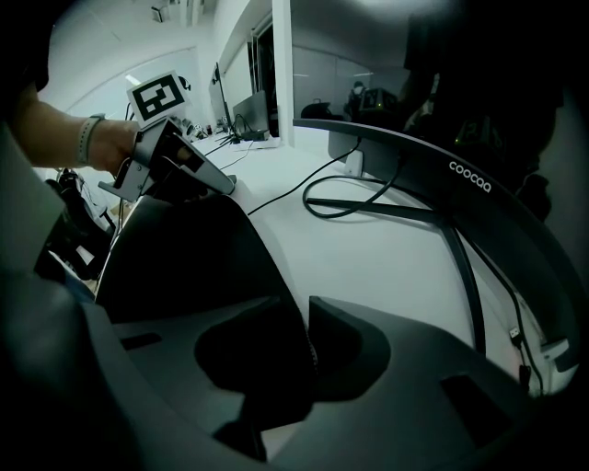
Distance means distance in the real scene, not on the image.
The point at column 352, row 181 lies at a distance from the point at column 349, row 241 of about 16.7 centimeters.
Looking through the camera, the point at column 248, row 128 is about 76.5 centimeters away.
The point at column 301, row 281 appears at a camera distance of 13.3 centimeters.
Along the camera's viewing axis, the point at column 289, row 257 is 15.3 centimeters out.
